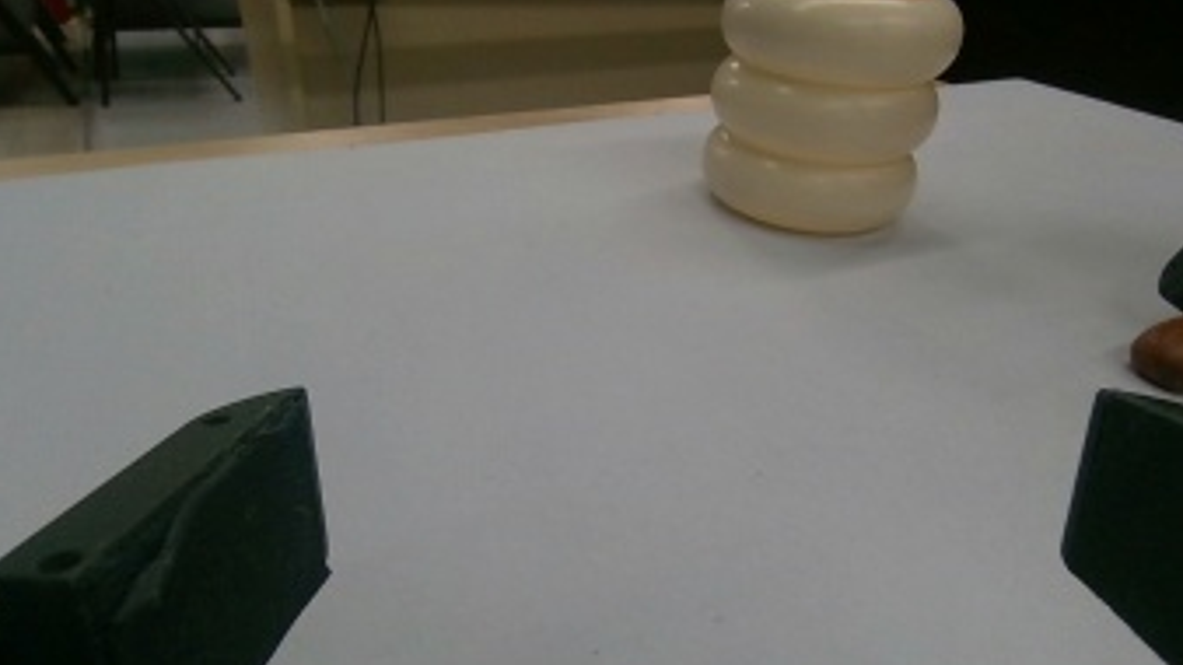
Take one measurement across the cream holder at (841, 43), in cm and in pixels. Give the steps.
True size: about 9.8 cm
Edge pixels: (712, 84), (933, 119)
Size in pixels = sqrt((933 - 712)^2 + (119 - 84)^2) = 224 px
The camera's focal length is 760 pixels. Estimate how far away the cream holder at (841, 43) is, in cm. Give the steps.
Depth = focal length * true size / size in pixels = 760 * 9.8 / 224 = 33.3 cm
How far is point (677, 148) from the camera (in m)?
0.443
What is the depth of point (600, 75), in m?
1.586
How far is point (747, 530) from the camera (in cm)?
19.2
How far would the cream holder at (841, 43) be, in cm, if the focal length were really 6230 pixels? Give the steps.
Depth = focal length * true size / size in pixels = 6230 * 9.8 / 224 = 272.6 cm
